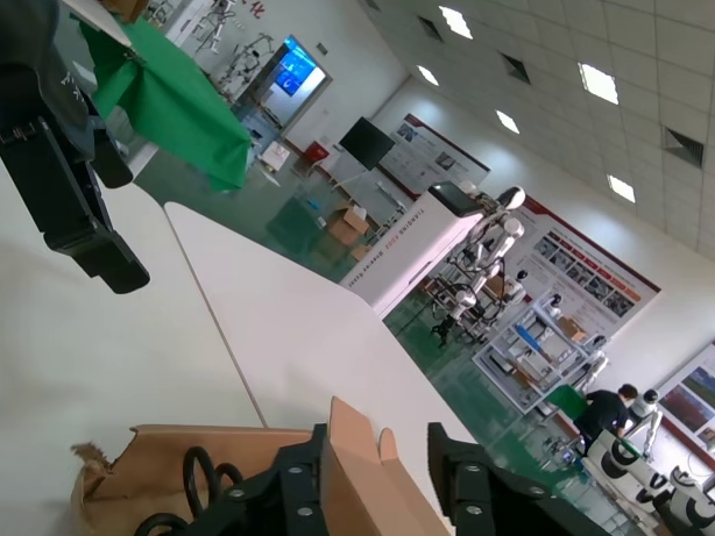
> is the surface at 637,70 further away than 700 centimetres from cam
No
> Give me the depth of the surface at 395,195.
About 581 centimetres
> Estimate the distance that separates the surface at 346,9 and the surface at 171,108.
About 493 centimetres
> how far away is the surface at 638,69 from the camera in this shot
About 375 centimetres
> For this image, determine the depth of the surface at 682,533.
About 151 centimetres
> What's the depth of the surface at 639,278 in this frame?
About 524 centimetres
